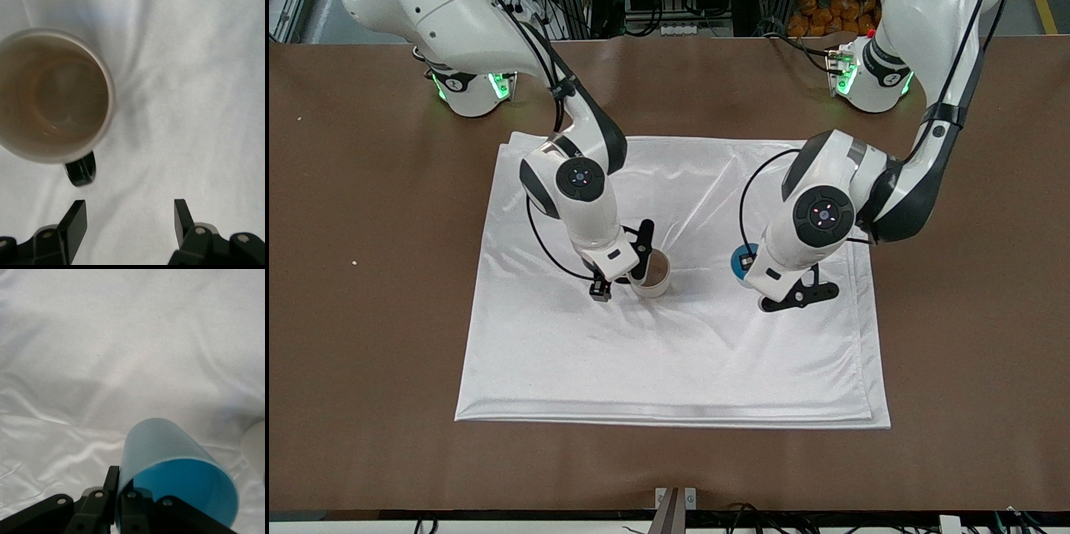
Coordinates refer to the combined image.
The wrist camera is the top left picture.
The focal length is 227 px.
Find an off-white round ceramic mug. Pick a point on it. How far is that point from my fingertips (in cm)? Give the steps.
Where the fingertips would meet: at (130, 208), depth ≈ 16.4 cm
Off-white round ceramic mug: at (45, 96), depth ≈ 22.9 cm
Ahead = object depth - fingertip depth = 22.9 - 16.4 = 6.5 cm
Right of the fingertips ≈ -9.0 cm
Down from the fingertips ≈ -9.0 cm
Distance = √(ahead² + right² + down²) = √(6.5² + (-9.0)² + (-9.0)²) = 14.3 cm
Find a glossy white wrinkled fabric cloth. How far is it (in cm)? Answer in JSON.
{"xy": [219, 102], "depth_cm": 26.0}
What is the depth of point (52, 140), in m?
0.22
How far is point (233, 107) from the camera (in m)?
0.26
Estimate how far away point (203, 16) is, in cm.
23.8
